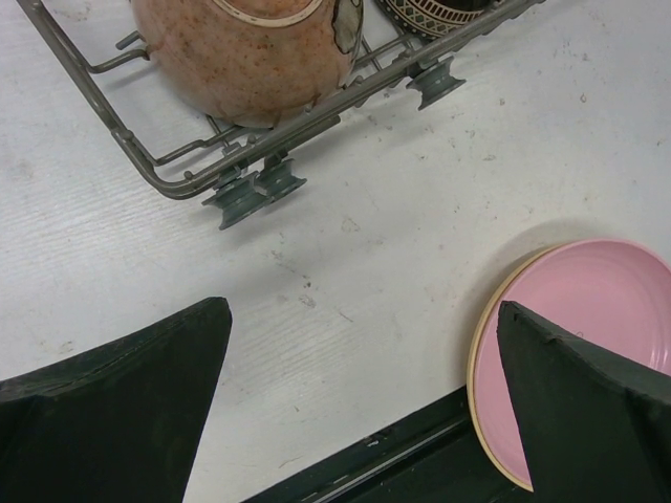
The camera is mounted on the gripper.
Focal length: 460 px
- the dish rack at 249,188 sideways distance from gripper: 5.5 centimeters left
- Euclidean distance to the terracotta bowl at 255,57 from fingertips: 14.8 centimeters
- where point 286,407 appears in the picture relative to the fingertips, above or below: below
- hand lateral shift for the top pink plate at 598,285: 17.9 centimeters right
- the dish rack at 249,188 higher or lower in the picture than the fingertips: higher
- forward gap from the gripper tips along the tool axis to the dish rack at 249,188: 7.3 centimeters
